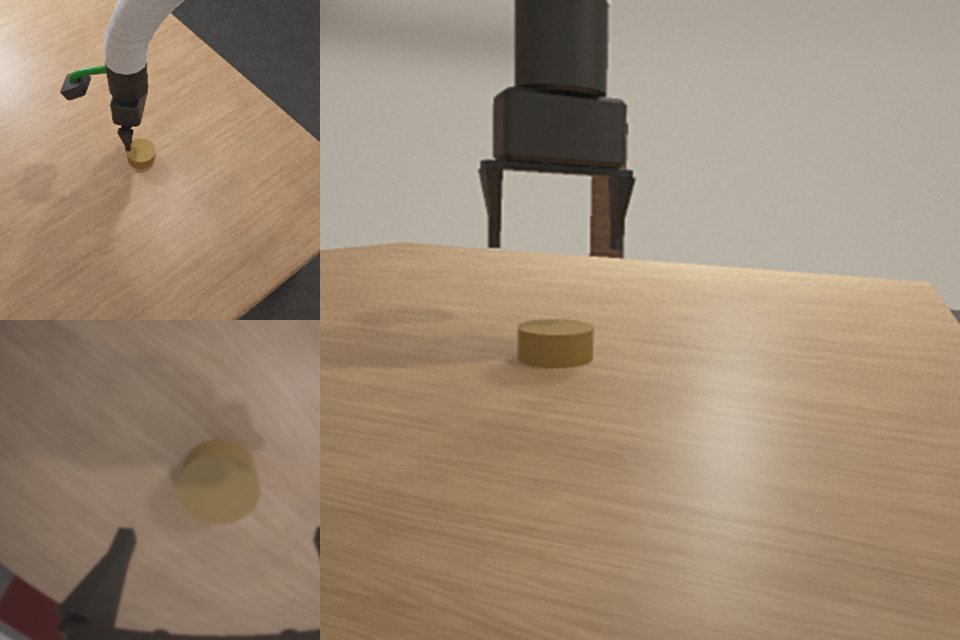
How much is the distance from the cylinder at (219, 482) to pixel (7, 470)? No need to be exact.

about 21 cm

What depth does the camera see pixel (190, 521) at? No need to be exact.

about 23 cm

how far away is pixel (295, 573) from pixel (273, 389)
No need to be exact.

about 19 cm

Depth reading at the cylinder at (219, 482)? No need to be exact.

about 17 cm

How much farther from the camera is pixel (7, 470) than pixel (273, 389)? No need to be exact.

about 9 cm

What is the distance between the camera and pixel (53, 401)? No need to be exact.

about 19 cm

